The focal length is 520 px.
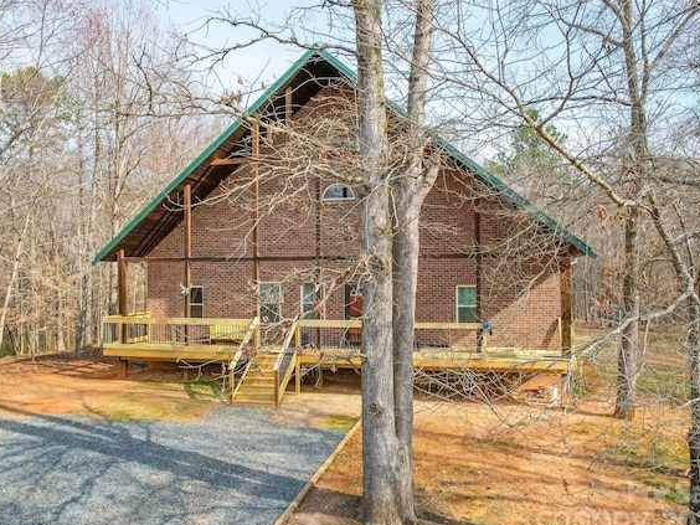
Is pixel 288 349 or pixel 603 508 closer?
pixel 603 508

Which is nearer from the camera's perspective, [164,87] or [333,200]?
[164,87]

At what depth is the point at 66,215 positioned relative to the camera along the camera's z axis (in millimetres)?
29192

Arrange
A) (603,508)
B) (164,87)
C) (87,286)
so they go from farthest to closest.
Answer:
(87,286) > (603,508) > (164,87)

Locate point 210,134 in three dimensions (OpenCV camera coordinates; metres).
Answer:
(-7.59, -6.96, 28.45)

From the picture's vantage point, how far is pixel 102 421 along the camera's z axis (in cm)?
1043

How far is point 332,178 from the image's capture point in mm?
5898

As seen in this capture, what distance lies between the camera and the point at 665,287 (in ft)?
26.9

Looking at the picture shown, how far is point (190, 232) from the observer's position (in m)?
14.8

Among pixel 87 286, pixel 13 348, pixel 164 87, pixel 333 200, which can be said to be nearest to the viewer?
pixel 164 87

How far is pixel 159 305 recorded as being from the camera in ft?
53.4

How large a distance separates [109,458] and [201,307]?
7.82 m

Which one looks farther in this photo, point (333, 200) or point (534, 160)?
point (333, 200)

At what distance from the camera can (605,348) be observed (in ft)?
15.2

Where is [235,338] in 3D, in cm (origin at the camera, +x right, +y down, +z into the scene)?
(-304, 200, 1391)

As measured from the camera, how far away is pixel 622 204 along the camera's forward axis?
4493mm

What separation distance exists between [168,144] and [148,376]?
15.1 meters

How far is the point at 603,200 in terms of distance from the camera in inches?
205

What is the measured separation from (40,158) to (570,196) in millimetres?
20229

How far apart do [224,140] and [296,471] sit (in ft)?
26.9

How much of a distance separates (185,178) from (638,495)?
38.1 feet

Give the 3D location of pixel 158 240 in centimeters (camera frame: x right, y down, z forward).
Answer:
(-584, -69, 1601)

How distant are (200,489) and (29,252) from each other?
19915 mm
